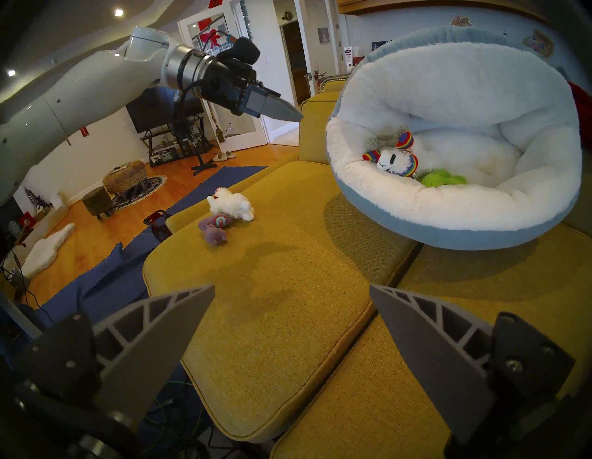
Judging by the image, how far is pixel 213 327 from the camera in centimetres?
38.1

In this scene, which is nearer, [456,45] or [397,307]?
[397,307]

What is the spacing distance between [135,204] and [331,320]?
10.662 ft

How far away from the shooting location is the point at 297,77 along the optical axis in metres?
4.272

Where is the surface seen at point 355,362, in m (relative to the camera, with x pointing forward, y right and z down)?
(0.302, 0.090, 0.193)

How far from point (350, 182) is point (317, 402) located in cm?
35.3

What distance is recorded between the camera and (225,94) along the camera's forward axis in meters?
0.334

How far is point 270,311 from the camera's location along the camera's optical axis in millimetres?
382

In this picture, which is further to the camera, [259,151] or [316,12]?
[259,151]

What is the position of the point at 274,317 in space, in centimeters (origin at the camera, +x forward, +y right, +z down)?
(37.2, -3.0, 15.2)

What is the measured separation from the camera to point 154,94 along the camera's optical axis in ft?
11.577

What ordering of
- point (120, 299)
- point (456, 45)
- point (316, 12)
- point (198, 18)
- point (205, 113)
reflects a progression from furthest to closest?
point (205, 113), point (198, 18), point (316, 12), point (120, 299), point (456, 45)

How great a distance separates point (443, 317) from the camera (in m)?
0.069

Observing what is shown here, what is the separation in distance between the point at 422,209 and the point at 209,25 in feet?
12.586

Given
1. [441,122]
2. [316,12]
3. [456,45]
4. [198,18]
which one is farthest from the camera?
[198,18]

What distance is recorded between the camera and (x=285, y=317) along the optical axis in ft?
1.212

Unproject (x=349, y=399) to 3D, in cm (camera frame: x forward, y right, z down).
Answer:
(26.1, 7.3, 22.2)

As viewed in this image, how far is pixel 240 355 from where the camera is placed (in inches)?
13.45

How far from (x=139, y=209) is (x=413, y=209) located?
3.080m

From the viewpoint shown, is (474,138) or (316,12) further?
(316,12)

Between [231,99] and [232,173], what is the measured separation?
97.16 inches

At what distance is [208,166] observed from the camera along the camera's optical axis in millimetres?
3202

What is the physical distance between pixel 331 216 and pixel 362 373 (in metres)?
0.334
